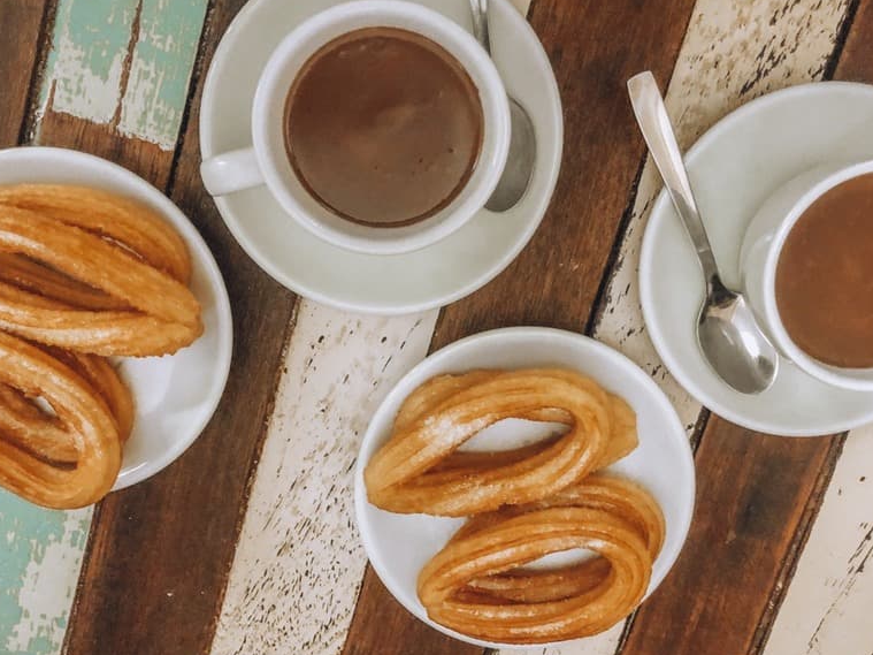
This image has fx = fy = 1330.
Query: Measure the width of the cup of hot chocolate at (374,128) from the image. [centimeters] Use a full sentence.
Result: The cup of hot chocolate at (374,128) is roughly 9.8 centimeters across.
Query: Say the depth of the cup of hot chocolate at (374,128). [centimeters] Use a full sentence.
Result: The depth of the cup of hot chocolate at (374,128) is 51.6 centimeters.
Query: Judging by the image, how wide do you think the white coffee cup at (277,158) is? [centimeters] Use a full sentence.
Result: Side to side, the width of the white coffee cup at (277,158) is about 9.5 centimeters.
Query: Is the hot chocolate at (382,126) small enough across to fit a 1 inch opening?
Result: No.
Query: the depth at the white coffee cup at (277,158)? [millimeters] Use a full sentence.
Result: The camera sees the white coffee cup at (277,158) at a depth of 506 millimeters.
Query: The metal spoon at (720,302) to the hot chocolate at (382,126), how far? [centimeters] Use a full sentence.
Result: The hot chocolate at (382,126) lies at a distance from the metal spoon at (720,302) of about 15.8 centimeters.
